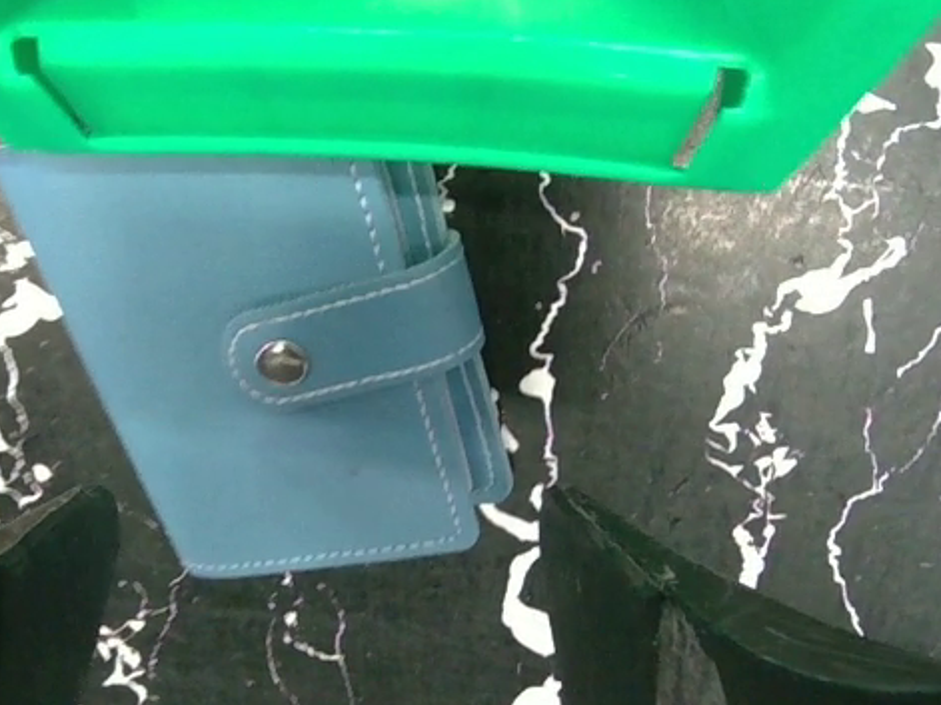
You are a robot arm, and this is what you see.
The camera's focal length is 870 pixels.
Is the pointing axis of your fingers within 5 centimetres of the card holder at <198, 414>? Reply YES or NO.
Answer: YES
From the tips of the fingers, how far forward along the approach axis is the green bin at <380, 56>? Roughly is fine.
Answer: 2 centimetres
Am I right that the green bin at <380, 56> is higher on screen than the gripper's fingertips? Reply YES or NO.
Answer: YES
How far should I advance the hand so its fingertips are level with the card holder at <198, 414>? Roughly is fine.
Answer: 3 centimetres
